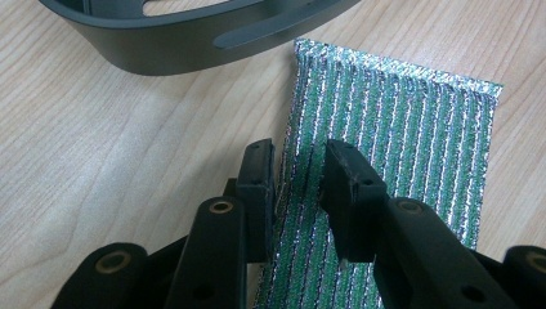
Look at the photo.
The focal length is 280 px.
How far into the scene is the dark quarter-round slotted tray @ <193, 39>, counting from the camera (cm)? Maybe 9.5 cm.
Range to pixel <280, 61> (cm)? About 12.7 cm from the camera.
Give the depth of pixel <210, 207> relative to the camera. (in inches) Looks like 2.8 in.
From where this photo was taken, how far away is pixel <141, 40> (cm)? I'd say 9.0 cm.
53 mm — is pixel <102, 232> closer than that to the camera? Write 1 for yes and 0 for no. 0
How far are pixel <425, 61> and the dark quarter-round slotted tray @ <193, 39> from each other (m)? It's about 0.110 m.
